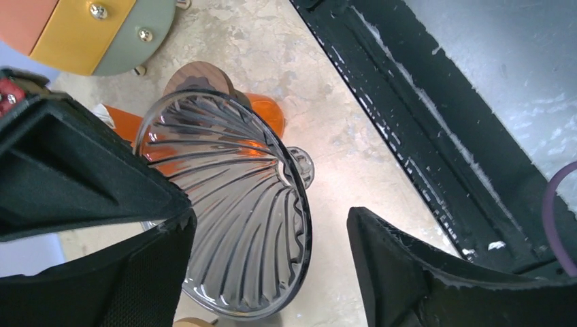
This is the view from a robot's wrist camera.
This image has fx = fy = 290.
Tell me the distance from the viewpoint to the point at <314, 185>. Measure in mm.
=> 411 millimetres
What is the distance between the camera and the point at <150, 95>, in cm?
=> 55.2 centimetres
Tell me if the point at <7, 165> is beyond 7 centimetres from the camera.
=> yes
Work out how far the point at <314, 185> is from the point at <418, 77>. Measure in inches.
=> 7.5 inches
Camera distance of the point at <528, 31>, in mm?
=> 309 millimetres
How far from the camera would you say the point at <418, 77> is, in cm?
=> 35.2 centimetres
